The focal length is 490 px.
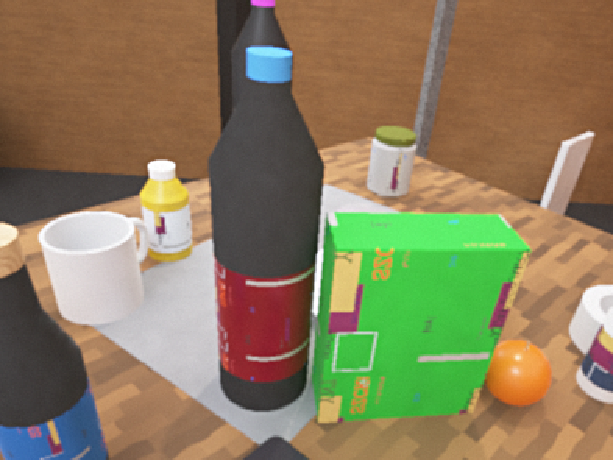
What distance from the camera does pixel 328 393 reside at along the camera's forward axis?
1.419 ft

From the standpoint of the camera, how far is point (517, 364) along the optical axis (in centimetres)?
45.4

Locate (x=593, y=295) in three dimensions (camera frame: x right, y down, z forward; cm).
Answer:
(35.5, 8.1, 57.9)

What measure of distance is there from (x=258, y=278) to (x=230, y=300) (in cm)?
3.8

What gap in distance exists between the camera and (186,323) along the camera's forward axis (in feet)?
1.86

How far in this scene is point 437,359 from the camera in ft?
1.40

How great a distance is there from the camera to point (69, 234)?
585mm

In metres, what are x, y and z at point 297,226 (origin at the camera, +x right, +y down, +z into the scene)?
(-0.006, -0.001, 0.372)

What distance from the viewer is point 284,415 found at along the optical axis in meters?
0.46

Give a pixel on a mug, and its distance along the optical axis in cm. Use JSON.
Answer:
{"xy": [97, 273], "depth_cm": 53.0}

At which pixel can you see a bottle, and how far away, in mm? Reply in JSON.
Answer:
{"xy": [166, 214], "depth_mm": 641}

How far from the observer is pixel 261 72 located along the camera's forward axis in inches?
13.43

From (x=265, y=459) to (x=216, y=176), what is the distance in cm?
23.7

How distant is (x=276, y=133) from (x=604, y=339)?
0.39 meters

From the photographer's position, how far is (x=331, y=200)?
87.5 centimetres

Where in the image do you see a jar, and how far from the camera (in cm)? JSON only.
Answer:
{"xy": [392, 161], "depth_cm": 86.2}
